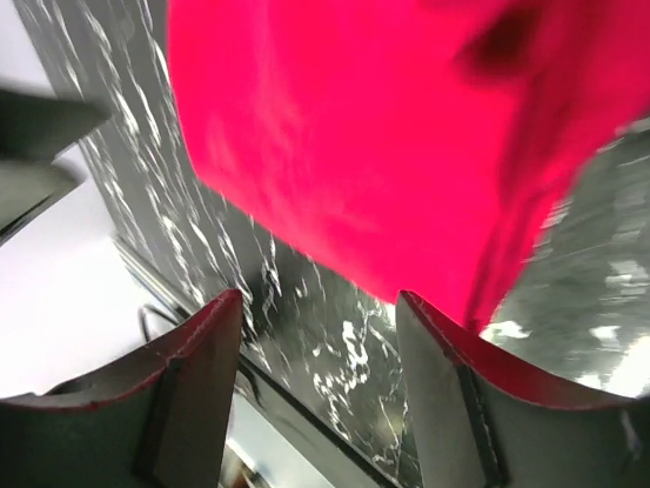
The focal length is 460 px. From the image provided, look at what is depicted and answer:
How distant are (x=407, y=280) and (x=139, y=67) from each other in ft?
0.982

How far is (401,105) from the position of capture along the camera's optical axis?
17.9 centimetres

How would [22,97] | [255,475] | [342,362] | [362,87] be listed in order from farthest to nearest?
[255,475] → [342,362] → [22,97] → [362,87]

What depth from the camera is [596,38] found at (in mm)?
126

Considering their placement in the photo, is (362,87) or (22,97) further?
(22,97)

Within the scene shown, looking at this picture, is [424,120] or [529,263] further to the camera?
[529,263]

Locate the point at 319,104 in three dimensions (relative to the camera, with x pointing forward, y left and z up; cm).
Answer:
(20.8, 0.3, 6.3)

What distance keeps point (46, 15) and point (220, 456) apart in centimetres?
54.2

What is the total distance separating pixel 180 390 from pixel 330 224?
17.2 cm

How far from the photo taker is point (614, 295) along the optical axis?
0.181 meters

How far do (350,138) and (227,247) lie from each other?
27.2cm

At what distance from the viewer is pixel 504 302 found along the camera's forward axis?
226mm

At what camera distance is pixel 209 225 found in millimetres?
454

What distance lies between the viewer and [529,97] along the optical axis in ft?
0.474

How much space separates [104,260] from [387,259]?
743mm

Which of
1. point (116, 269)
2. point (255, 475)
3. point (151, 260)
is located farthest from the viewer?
point (255, 475)

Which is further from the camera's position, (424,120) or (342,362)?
(342,362)

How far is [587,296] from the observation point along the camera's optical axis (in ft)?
0.624

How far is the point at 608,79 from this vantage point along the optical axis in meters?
0.131

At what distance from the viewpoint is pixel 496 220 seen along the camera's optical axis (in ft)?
0.591

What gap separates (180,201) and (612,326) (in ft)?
1.322

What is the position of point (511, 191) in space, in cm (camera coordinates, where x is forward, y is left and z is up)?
(16.8, -6.9, 1.9)

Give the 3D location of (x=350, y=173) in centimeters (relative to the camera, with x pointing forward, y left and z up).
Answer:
(21.6, -1.2, 3.3)
